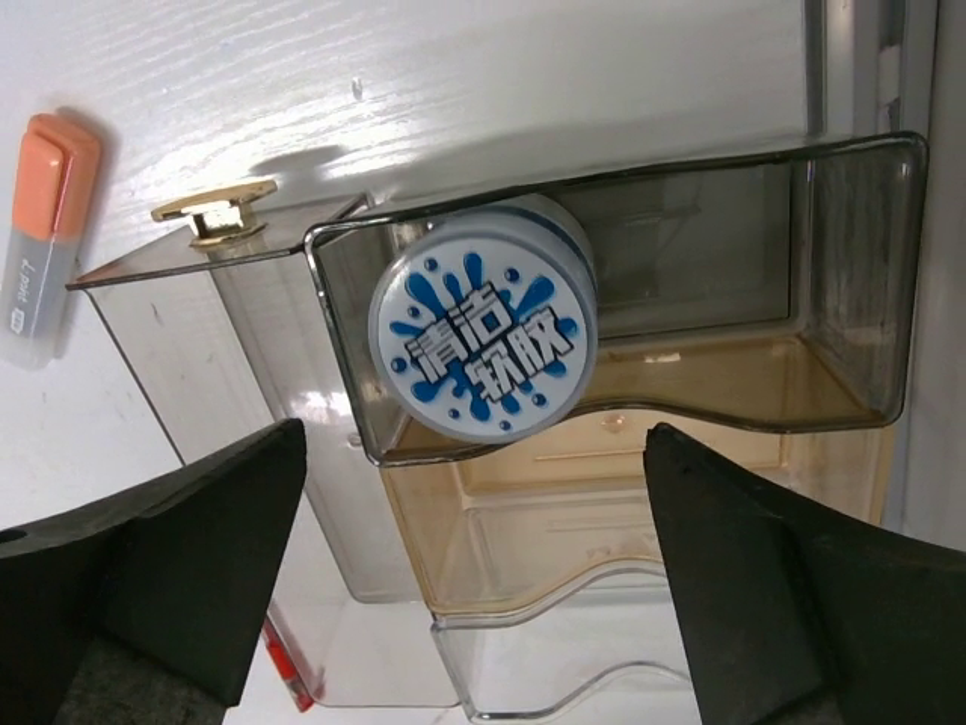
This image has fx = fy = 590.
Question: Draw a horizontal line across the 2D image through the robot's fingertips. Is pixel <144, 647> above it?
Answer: No.

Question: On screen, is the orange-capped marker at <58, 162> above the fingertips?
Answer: Yes.

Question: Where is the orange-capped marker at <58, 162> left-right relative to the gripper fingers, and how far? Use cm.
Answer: Approximately 15.4 centimetres left.

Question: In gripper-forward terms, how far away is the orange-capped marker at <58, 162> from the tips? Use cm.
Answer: Estimated 10.9 centimetres.

